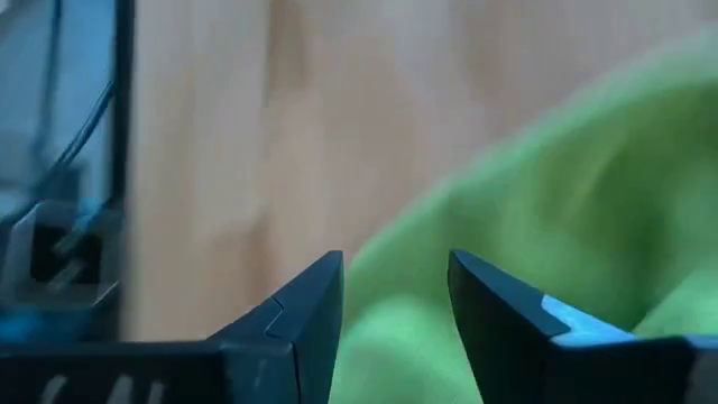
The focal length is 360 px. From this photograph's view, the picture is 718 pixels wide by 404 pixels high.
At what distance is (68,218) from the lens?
0.636 ft

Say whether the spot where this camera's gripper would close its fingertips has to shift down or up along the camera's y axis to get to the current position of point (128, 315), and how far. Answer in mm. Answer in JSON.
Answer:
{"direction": "down", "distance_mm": 45}

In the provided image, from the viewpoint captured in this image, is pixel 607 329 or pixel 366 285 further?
pixel 366 285

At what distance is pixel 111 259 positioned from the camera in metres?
0.21

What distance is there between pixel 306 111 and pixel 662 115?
164 mm

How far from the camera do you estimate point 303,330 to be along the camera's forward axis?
0.06m

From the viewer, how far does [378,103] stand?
0.19 meters

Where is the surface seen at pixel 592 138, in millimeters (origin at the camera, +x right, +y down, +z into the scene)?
(93, -26, 146)

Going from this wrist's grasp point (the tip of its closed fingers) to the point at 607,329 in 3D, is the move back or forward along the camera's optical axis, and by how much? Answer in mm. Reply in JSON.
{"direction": "back", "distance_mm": 47}

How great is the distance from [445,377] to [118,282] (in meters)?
0.19

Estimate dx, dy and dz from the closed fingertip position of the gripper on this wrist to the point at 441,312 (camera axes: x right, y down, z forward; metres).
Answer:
(0.022, 0.027, 0.042)

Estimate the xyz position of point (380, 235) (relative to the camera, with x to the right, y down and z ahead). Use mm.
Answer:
(8, 15, 170)

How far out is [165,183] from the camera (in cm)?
22.4

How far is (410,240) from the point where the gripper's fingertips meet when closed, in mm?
54

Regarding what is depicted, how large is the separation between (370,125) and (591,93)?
0.10 meters

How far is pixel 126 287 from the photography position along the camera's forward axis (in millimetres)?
209

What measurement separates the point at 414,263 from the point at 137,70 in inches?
9.84

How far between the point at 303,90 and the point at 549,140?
13.4 cm

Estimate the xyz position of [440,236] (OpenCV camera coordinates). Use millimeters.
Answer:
(34, 14, 158)

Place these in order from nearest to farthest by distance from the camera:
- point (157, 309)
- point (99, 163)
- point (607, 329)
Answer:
point (607, 329)
point (157, 309)
point (99, 163)

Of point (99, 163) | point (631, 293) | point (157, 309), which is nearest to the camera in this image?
point (631, 293)

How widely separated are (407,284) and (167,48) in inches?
9.51

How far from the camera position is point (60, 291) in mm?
180

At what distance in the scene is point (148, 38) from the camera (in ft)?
0.89

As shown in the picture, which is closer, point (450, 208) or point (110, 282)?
point (450, 208)

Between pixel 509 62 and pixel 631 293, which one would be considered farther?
pixel 509 62

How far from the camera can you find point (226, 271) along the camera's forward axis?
0.633ft
